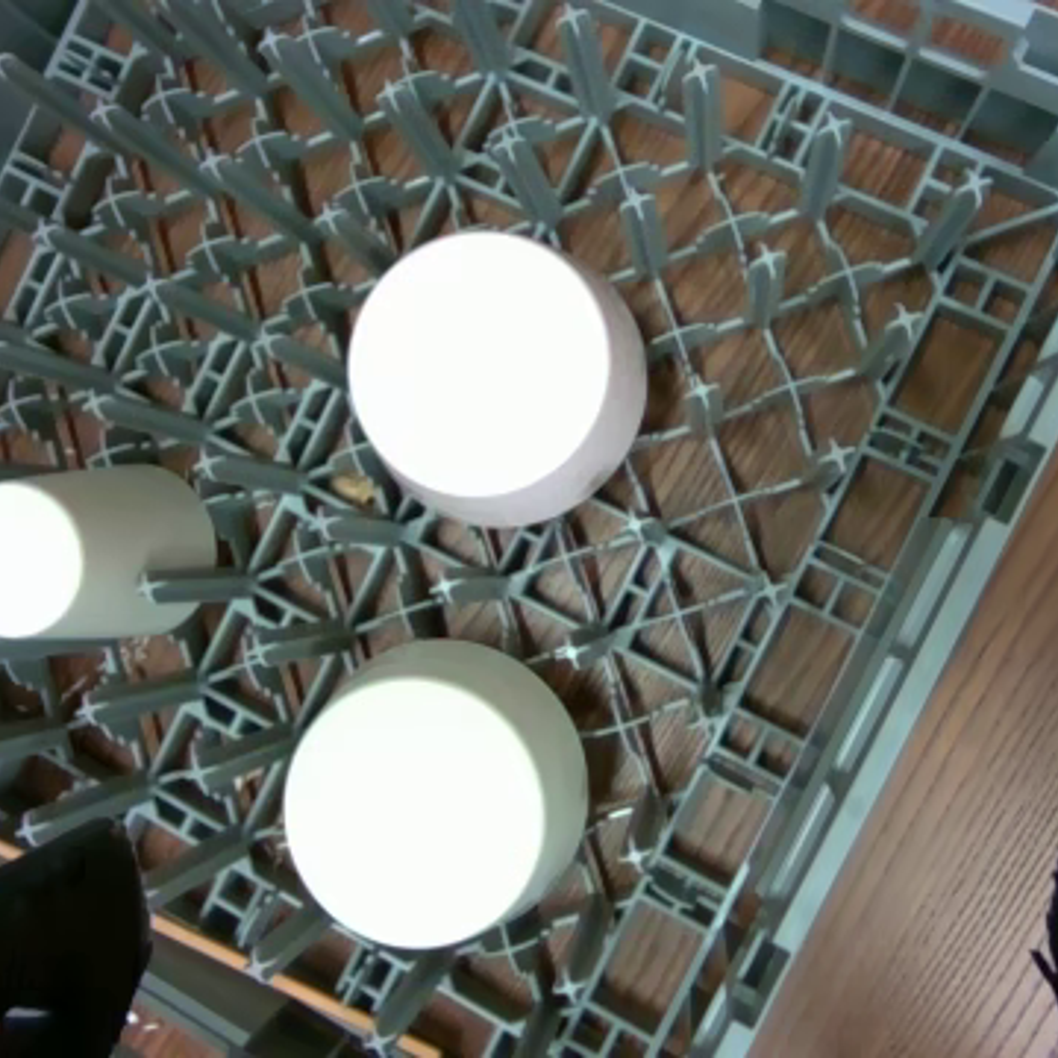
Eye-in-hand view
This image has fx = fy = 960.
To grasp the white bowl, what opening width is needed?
11.4 cm.

